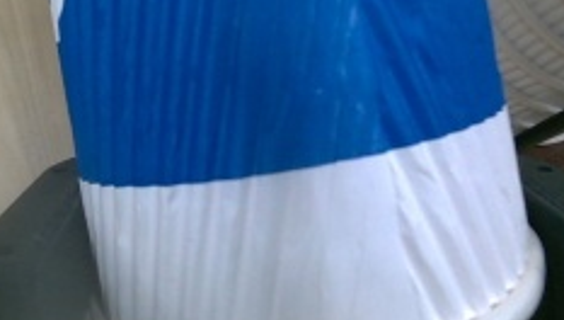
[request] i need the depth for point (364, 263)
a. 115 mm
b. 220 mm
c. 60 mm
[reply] c
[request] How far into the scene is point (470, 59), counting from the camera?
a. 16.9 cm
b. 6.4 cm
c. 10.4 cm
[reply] b
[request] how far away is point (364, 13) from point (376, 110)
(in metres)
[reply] 0.010 m.
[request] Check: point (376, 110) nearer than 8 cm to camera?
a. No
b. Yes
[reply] b
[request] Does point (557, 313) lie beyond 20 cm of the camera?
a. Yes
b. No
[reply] b
